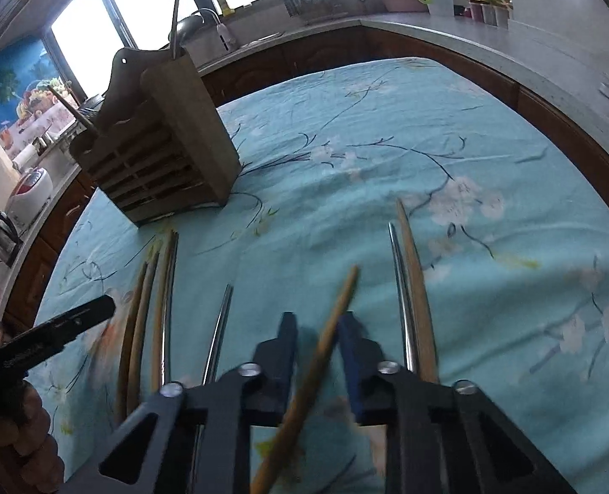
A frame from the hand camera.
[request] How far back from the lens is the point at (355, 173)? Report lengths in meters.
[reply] around 0.189 meters
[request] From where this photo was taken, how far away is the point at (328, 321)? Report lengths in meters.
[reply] around 0.128 meters
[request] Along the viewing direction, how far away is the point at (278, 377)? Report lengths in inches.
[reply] around 3.1 inches
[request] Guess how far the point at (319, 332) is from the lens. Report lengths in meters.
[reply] around 0.126 meters
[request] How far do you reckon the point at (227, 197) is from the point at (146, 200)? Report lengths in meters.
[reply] around 0.093 meters
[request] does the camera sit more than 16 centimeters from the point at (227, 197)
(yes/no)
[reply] yes
